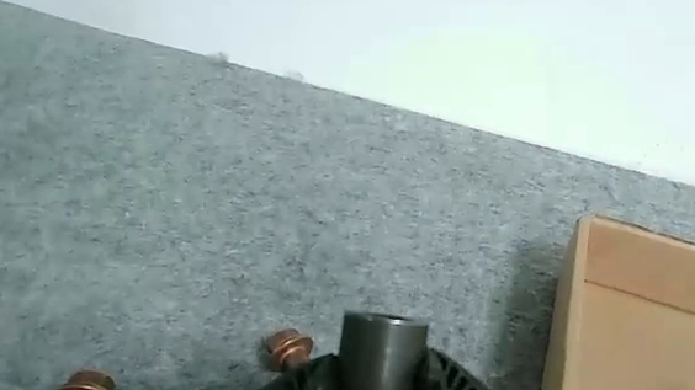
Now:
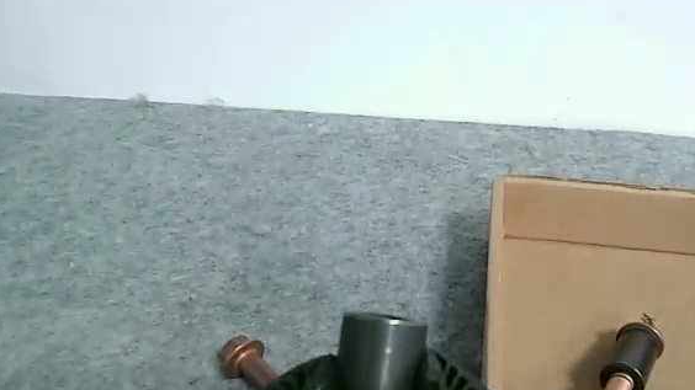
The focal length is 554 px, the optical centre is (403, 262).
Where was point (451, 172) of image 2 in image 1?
[525, 197]
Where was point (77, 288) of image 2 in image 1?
[128, 241]
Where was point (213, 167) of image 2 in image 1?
[284, 143]
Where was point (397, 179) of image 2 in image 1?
[469, 192]
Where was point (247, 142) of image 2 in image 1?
[320, 123]
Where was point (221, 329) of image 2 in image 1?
[269, 315]
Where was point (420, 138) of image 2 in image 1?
[498, 155]
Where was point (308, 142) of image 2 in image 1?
[383, 135]
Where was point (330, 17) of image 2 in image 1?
[433, 13]
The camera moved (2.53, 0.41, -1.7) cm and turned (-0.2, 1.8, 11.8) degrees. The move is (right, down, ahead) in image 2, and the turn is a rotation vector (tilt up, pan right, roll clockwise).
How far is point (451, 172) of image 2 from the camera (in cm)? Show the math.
In image 1: (525, 197)
Lens distortion: small
With the camera's turn undone = (525, 197) rotated by (0.2, -1.8, -11.8) degrees = (491, 174)
Parallax in x = 491 - 451 = 40 px
Pixels from centre = 491 - 403 = 88 px
Depth = (focal length × move right - pixels from centre × move ahead) / parallax = (554 × 2.53 - 88 × (-1.7)) / 40 = (1401.62 - (-149.6)) / 40 = 1551.22 / 40 = 38.8 cm
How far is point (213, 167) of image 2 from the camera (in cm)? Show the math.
In image 1: (284, 143)
Lens distortion: small
With the camera's turn undone = (284, 143) rotated by (0.2, -1.8, -11.8) degrees = (243, 169)
Parallax in x = 243 - 213 = 30 px
Pixels from centre = 243 - 403 = -160 px
Depth = (focal length × move right - pixels from centre × move ahead) / parallax = (554 × 2.53 - (-160) × (-1.7)) / 30 = (1401.62 - 272) / 30 = 1129.62 / 30 = 37.7 cm
